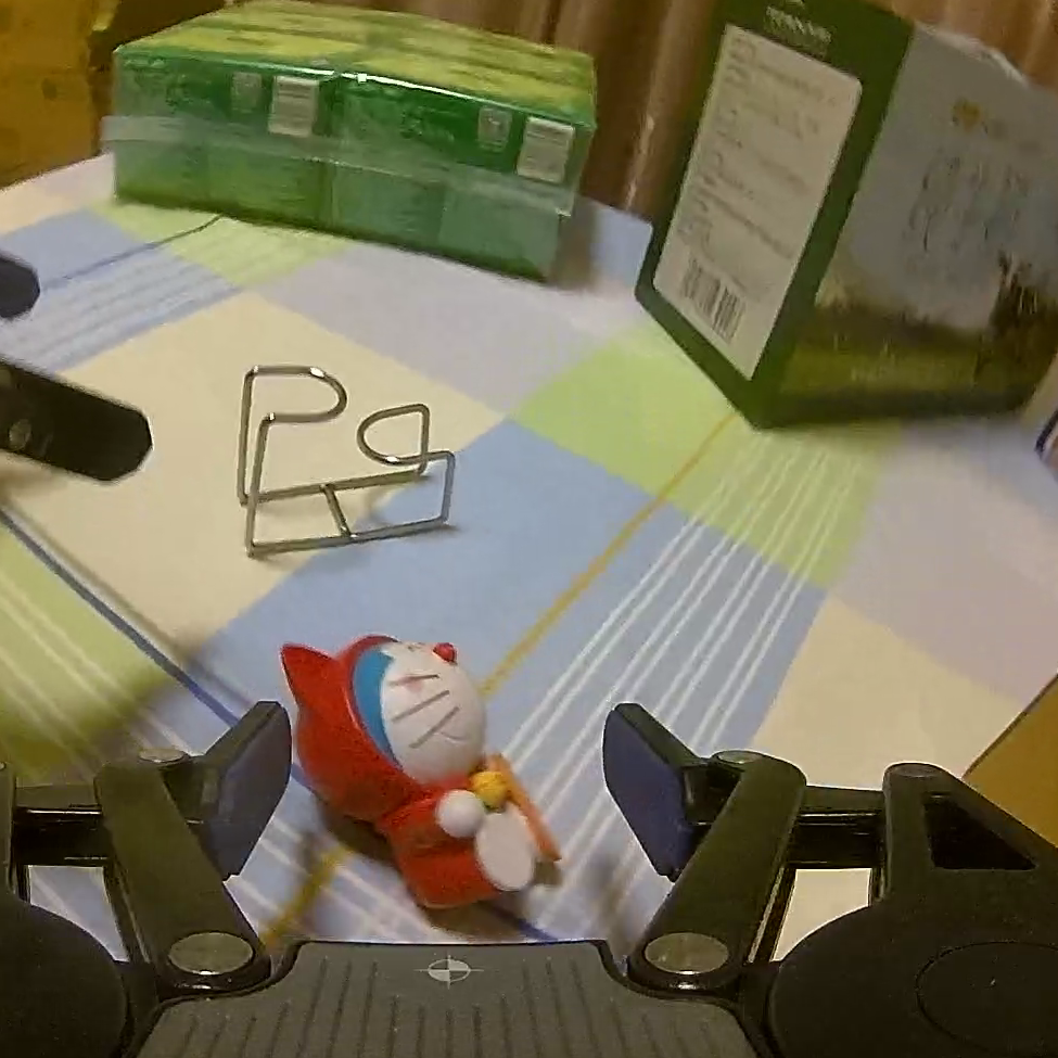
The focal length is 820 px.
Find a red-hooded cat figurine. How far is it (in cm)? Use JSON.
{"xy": [392, 722], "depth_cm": 16.6}
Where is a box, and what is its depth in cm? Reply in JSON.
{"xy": [886, 227], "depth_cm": 29.6}
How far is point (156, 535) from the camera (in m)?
0.251
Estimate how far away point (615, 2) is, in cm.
109.3
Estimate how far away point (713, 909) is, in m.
0.064
